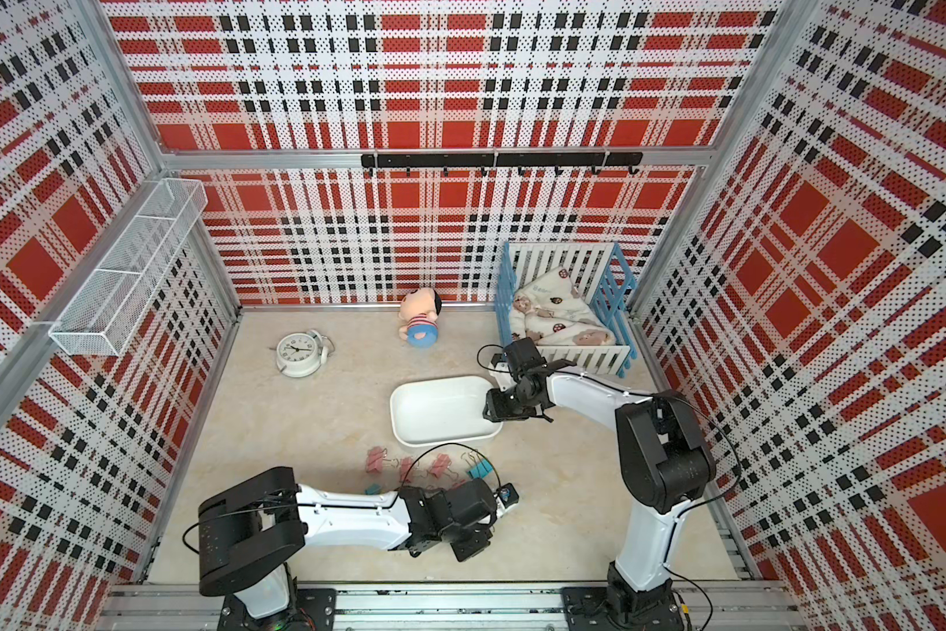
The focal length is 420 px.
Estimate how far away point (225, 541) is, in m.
0.448
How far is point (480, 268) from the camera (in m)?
1.209
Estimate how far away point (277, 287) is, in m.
1.246
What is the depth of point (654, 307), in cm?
118.8
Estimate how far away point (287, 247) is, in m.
1.136
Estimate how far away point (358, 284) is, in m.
1.252
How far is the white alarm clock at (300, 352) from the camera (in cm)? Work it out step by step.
Actual size ≈ 14.3 cm
Endpoints: (281, 372), (320, 332)
Size in pixels = √((320 - 281)² + (372 - 332)²) = 56 px
Depth = focal length × actual size / size in pixels = 420 × 14.3 / 56 = 107.2 cm
